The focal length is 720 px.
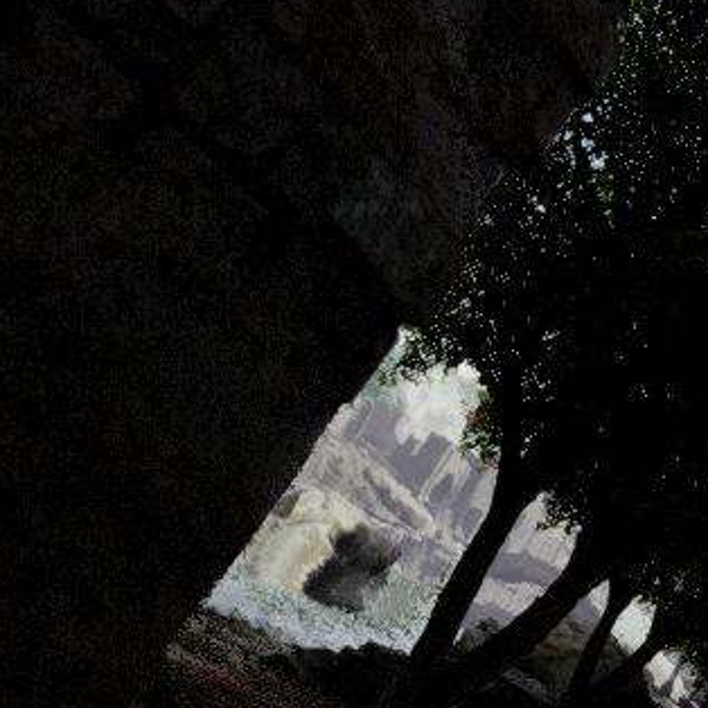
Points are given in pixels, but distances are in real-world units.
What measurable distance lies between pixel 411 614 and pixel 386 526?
63.3 feet

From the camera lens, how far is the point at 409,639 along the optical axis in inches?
1191

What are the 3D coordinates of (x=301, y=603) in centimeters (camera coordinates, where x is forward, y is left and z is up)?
(2622, 162, -827)

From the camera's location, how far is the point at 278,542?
27.3 m

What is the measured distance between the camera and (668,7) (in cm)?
869

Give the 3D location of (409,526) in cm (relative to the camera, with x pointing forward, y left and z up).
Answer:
(5829, -466, -1302)

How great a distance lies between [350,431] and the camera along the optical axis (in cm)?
7892

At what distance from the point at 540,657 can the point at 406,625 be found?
8.43 meters

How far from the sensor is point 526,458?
888cm

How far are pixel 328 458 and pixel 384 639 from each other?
86.1 feet

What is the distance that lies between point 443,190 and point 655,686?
6672 cm

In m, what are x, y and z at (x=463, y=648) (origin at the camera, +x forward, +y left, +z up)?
(23.88, -3.59, -9.04)

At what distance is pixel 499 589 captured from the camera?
6799cm

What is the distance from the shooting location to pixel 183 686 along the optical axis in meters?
8.69

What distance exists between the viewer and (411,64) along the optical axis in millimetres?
2576

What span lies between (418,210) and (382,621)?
30.7 meters

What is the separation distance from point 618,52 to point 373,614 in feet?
102

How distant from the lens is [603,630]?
16502 millimetres
